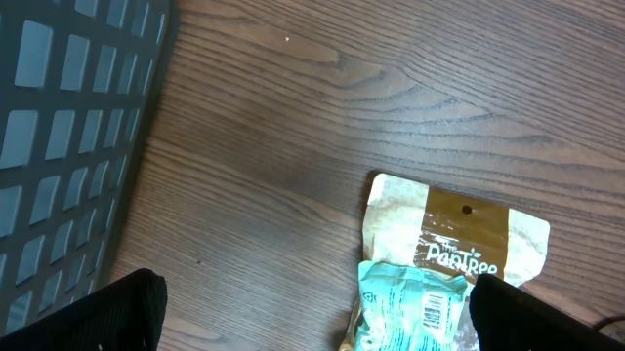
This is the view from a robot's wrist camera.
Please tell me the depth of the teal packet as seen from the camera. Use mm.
236 millimetres
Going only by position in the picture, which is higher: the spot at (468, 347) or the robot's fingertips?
the robot's fingertips
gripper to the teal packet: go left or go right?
right
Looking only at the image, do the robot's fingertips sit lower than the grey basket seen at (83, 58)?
yes
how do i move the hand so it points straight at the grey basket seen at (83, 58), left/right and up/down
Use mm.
110 millimetres left and 57 millimetres up
